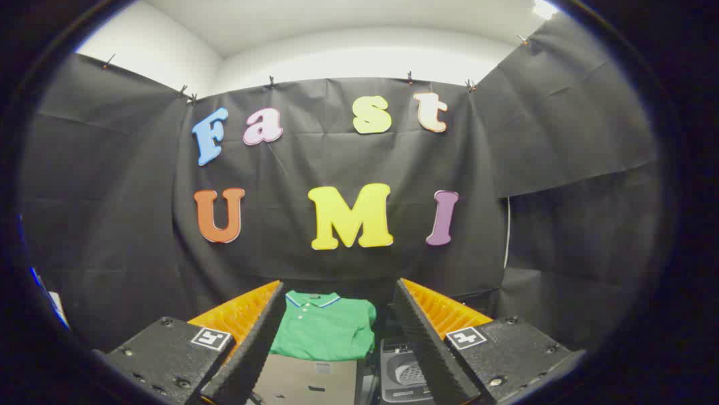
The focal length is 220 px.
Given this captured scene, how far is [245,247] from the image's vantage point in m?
0.881

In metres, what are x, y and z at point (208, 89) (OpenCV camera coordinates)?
(-1.152, -1.010, 1.135)

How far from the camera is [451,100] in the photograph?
3.346 ft

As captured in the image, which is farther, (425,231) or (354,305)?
(425,231)

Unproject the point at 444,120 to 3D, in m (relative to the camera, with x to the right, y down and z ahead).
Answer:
(0.455, -0.492, 1.003)

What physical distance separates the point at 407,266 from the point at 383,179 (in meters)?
0.458

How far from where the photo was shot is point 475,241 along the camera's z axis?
0.930 meters

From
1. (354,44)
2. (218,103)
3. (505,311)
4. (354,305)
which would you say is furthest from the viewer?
(354,44)

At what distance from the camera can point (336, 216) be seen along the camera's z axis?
899 millimetres

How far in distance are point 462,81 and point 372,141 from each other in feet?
2.954

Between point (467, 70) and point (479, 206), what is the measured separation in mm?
1120

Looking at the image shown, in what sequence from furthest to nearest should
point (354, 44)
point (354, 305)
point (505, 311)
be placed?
1. point (354, 44)
2. point (505, 311)
3. point (354, 305)

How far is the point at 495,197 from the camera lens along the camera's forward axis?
36.25 inches

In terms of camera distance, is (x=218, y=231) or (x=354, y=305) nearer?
(x=354, y=305)

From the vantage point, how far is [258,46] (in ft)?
3.869

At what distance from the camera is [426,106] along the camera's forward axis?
39.59 inches

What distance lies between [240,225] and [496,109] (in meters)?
1.452

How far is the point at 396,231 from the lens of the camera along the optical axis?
3.029ft

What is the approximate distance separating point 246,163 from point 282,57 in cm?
104.3

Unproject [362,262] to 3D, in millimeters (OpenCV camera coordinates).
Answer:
(14, 294, 905)

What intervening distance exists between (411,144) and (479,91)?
641 millimetres

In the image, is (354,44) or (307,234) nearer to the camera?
(307,234)

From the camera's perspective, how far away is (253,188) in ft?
2.938
